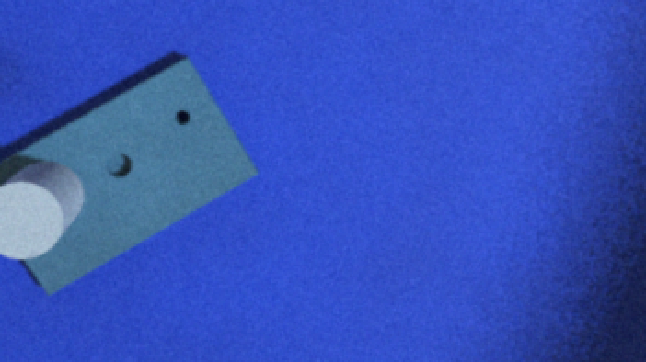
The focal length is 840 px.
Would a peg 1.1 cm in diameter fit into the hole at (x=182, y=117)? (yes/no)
No.
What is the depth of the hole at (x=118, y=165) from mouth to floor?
~0.5 cm.
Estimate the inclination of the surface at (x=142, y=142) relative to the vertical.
~90 degrees.
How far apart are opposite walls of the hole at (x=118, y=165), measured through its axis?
~0.9 cm.
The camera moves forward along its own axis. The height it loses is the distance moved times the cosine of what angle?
~13 degrees.
